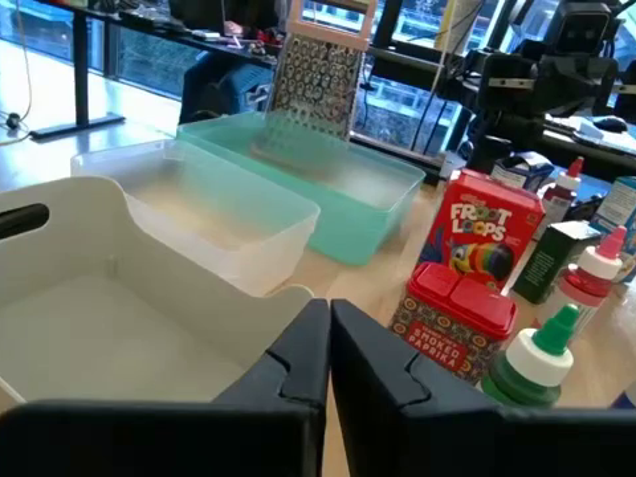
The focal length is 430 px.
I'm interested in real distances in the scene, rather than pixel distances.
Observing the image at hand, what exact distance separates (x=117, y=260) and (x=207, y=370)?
0.11m

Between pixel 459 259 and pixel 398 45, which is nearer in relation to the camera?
pixel 459 259

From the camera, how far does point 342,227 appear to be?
0.41 meters

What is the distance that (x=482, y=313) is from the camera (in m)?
0.26

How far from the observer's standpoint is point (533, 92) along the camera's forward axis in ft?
1.69

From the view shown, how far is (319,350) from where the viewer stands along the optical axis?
0.249ft

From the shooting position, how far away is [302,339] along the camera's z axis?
80 millimetres

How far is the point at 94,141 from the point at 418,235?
278.4cm

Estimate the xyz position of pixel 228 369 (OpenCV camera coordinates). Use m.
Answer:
(-0.059, 0.085, 0.275)

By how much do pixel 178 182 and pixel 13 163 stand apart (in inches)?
91.41

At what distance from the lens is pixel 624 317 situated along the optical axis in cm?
48.6

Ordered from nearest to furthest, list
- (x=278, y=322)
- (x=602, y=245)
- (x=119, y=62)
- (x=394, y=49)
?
(x=278, y=322), (x=602, y=245), (x=394, y=49), (x=119, y=62)

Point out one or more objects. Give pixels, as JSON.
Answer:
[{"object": "clear tub", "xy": [97, 305]}]

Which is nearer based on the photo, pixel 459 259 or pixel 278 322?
pixel 278 322

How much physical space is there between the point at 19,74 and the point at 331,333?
171.59 inches

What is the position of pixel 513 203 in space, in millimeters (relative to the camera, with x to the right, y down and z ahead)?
(149, -27, 339)

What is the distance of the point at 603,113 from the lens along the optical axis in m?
0.50

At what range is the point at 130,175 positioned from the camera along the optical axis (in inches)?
16.14
